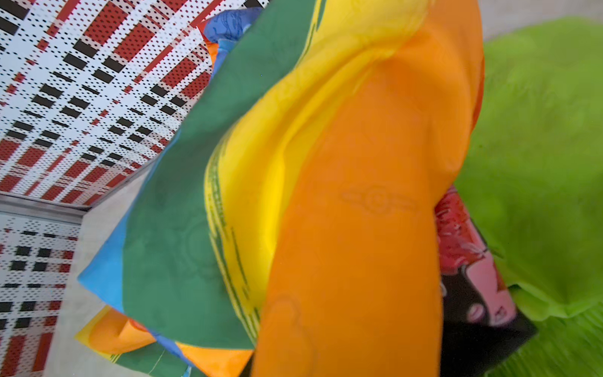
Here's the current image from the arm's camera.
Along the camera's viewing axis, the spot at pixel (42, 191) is 26 in out.
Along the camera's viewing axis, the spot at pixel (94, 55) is 16 in out.
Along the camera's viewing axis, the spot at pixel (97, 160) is 24 in out.
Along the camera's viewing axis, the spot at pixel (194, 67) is 17 in out.
